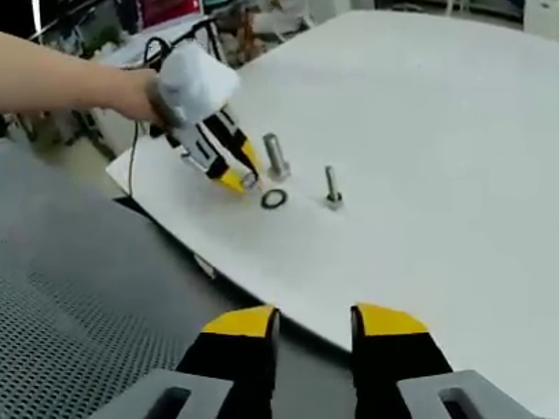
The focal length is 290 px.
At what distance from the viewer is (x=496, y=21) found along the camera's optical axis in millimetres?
2841

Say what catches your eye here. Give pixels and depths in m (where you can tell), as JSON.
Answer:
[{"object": "thick bolt", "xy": [278, 155], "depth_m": 0.390}, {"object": "grey mesh chair", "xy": [48, 316]}, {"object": "silver washer", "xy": [272, 199], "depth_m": 0.390}, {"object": "stud", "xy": [334, 187], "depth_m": 0.338}]

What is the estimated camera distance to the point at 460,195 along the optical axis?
31.4cm

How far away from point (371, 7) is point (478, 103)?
4356 mm

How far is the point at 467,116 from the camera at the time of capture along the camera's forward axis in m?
0.408

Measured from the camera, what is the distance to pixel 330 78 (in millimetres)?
600

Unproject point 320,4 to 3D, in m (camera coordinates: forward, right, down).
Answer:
(3.166, 0.514, -2.728)

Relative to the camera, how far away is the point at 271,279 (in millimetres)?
311

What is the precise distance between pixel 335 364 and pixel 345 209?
0.186 m

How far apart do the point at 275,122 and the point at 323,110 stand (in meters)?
0.093

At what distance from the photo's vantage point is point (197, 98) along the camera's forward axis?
24.7cm

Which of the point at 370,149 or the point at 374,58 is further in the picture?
the point at 374,58

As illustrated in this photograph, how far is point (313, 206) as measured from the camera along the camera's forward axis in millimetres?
364

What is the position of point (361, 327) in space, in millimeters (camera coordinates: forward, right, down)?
(93, 28, 42)

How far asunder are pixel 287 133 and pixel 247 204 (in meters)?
0.161

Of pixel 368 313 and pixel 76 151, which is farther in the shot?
pixel 76 151

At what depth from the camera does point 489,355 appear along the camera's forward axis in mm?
190
